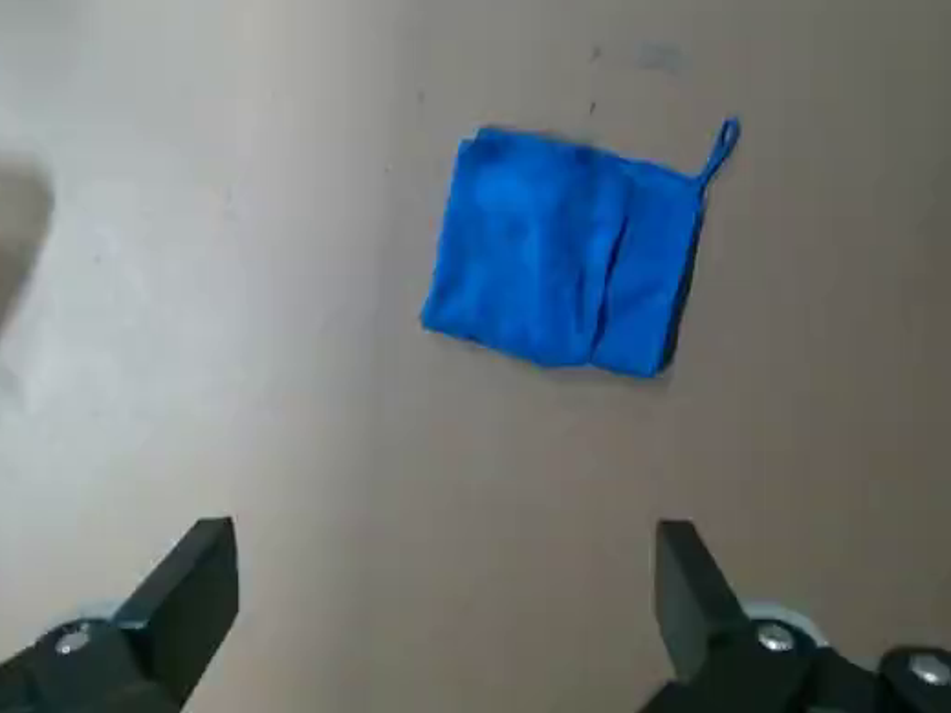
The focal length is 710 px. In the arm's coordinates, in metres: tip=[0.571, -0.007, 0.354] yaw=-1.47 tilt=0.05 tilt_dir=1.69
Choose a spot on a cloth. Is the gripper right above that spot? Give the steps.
Cloth: pixel (567, 242)
Going straight down, the gripper lands at: (503, 300)
Error right in the image ≈ 0.042 m
Error up in the image ≈ 0.039 m
Image right, in the arm's axes = (cos(yaw), sin(yaw)) = (cos(-1.47), sin(-1.47)) = (0.101, -0.995)
Image up, in the arm's axes = (-sin(yaw), cos(yaw)) = (0.995, 0.101)
Move = error right * image right + error up * image up = 0.042 * (0.101, -0.995) + 0.039 * (0.995, 0.101) = (0.043, -0.038) m
New position = tip + move = (0.571, -0.007) + (0.043, -0.038) = (0.614, -0.045) m
Length of the move = sqrt(0.043^2 + (-0.038)^2) = 0.057 m
Lined up (within 0.02 m)? 0.057 >= 0.02, so no
